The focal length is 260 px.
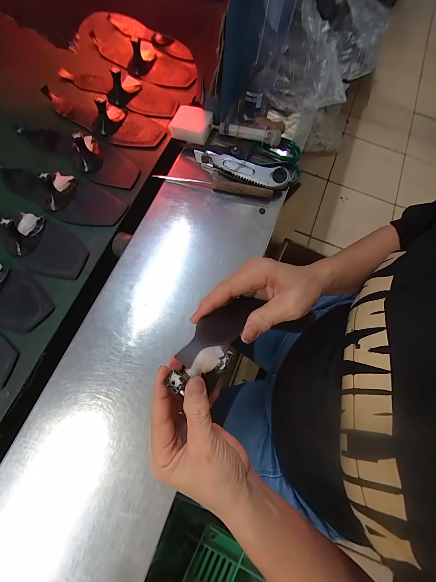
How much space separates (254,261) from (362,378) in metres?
0.144

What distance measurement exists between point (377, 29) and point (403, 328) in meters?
0.633

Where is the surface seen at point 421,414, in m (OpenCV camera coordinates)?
(0.143, 0.087, 0.183)

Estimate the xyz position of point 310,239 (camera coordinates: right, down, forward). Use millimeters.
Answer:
(497, -277, 1385)

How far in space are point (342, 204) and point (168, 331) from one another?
5.014 ft

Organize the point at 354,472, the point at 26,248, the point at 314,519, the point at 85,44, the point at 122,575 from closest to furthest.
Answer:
the point at 354,472 → the point at 122,575 → the point at 314,519 → the point at 26,248 → the point at 85,44

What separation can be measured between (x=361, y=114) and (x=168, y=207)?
6.573ft

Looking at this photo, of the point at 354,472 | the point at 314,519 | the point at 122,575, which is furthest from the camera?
the point at 314,519

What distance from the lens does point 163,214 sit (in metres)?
0.410

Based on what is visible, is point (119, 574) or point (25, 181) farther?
point (25, 181)

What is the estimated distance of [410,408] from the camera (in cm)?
18.9

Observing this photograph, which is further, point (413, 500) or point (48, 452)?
point (48, 452)

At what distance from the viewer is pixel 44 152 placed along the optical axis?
18.11 inches

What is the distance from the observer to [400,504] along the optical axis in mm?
172

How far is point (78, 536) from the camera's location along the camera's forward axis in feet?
0.902

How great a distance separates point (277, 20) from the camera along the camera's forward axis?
39.1 cm

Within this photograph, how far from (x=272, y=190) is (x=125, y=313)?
303mm

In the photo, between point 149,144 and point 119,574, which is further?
point 149,144

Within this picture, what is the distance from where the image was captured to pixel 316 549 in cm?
23.3

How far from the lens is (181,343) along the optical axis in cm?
35.2

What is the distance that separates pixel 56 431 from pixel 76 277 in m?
0.205

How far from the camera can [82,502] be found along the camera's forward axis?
284mm

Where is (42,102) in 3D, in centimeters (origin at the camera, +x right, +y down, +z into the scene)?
(-32.4, -34.7, 47.8)
